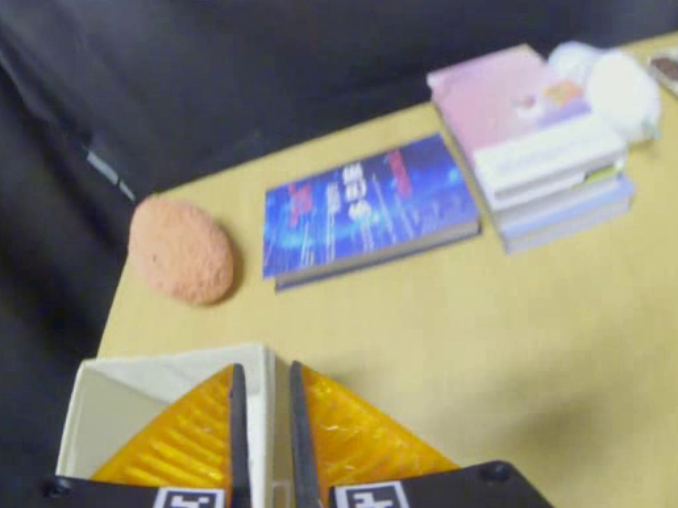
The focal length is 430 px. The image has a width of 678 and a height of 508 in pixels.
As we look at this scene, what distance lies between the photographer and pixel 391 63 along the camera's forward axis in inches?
27.15

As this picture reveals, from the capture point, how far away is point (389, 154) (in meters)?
0.592

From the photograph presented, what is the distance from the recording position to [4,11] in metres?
0.502

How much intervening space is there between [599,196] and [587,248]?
6.6 centimetres

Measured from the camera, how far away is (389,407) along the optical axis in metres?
0.416

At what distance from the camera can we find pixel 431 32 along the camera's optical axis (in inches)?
24.97

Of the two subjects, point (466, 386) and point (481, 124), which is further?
point (481, 124)

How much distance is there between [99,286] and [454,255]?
2.248 feet

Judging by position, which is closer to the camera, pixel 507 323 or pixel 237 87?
pixel 507 323

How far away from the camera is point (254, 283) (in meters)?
0.584

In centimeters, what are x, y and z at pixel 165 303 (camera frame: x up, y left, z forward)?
(-9.3, 26.5, 62.7)

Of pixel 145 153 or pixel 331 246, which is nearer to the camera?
pixel 331 246

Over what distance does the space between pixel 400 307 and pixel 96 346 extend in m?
0.613

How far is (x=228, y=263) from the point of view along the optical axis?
0.566 metres

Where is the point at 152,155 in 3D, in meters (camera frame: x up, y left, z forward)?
(0.236, 0.394, 0.832)

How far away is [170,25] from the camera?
23.70 inches

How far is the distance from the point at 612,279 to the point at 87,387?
0.536m

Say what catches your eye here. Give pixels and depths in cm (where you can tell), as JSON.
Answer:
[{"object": "white box", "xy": [129, 396], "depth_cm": 38.5}, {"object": "yellow table", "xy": [597, 352], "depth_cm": 36.1}, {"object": "blue book", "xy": [366, 208], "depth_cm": 54.3}, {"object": "storage box", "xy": [274, 456]}]
